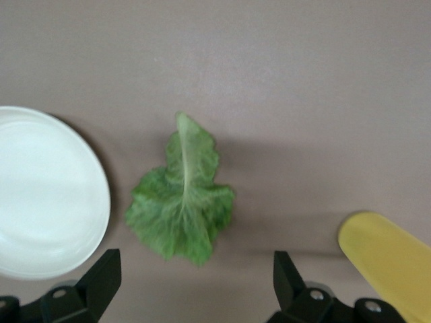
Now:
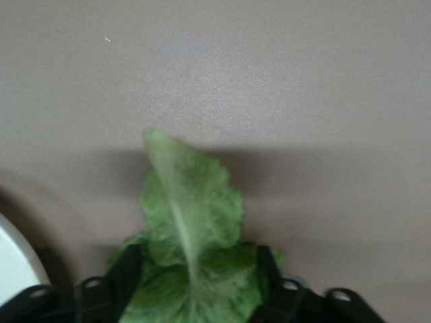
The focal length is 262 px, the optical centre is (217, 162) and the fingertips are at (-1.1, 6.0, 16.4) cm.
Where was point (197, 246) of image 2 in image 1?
[191, 175]
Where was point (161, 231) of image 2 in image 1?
[174, 166]
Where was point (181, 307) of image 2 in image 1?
[176, 206]
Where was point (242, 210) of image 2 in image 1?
[217, 163]
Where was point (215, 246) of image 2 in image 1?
[200, 178]
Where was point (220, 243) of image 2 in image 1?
[203, 177]
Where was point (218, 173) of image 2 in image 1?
[208, 140]
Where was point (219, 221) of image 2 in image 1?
[204, 164]
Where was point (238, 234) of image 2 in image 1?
[213, 175]
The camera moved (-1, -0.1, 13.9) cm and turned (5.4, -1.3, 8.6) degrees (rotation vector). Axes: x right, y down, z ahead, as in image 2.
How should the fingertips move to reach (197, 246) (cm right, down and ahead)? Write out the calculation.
Match in image 1: (191, 175)
Lens distortion: small
Without the rotation = (191, 175) rotated by (-5.4, 1.3, -8.6) degrees = (201, 203)
Shift in y = 203 - 246 = -43 px
Pixels from centre = 203 - 162 = 41 px
Depth = (focal length * move down - pixels from centre * move ahead) / shift = (262 * (-0.1) - 41 * 13.9) / (-43) = (-26.2 - 569.9) / (-43) = -596.1 / (-43) = 13.9 cm
Right of the camera = (x - centre x) * depth / focal length = (197 - 217) * 13.9 / 262 = -1.1 cm
Down from the camera = (y - centre y) * depth / focal length = (246 - 162) * 13.9 / 262 = 4.5 cm
From the fingertips = (right, down, depth) - fingertips = (-1.1, 4.5, 13.9) - (-1.1, 6.0, 16.4) = (0.0, -1.5, -2.5) cm
Between the fingers? maybe
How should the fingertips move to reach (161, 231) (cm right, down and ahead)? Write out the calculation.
Match in image 1: (174, 166)
Lens distortion: small
Without the rotation = (174, 166) rotated by (-5.4, 1.3, -8.6) degrees = (183, 197)
Shift in y = 197 - 231 = -34 px
Pixels from centre = 197 - 162 = 35 px
Depth = (focal length * move down - pixels from centre * move ahead) / shift = (262 * (-0.1) - 35 * 13.9) / (-34) = (-26.2 - 486.5) / (-34) = -512.7 / (-34) = 15.1 cm
Right of the camera = (x - centre x) * depth / focal length = (161 - 217) * 15.1 / 262 = -3.2 cm
Down from the camera = (y - centre y) * depth / focal length = (231 - 162) * 15.1 / 262 = 4.0 cm
From the fingertips = (right, down, depth) - fingertips = (-3.2, 4.0, 15.1) - (-1.1, 6.0, 16.4) = (-2.1, -2.0, -1.3) cm
Between the fingers? no
